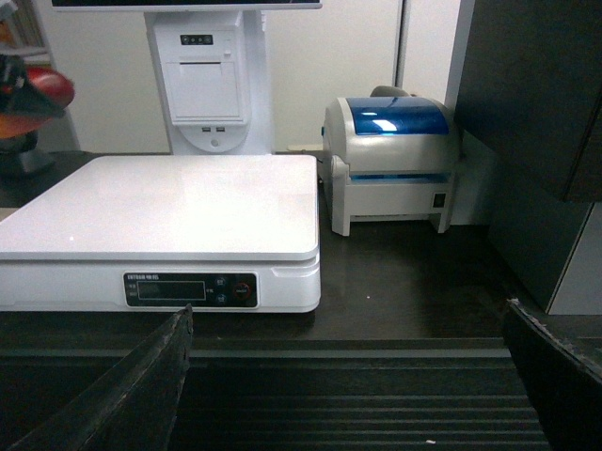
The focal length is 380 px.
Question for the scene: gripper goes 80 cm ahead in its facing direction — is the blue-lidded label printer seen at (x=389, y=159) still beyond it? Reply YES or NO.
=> NO
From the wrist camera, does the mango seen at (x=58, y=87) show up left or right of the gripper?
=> left
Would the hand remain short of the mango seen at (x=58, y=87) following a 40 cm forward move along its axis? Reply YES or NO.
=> NO
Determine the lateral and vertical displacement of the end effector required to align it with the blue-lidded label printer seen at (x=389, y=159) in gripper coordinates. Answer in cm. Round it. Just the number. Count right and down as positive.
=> [9, 10]
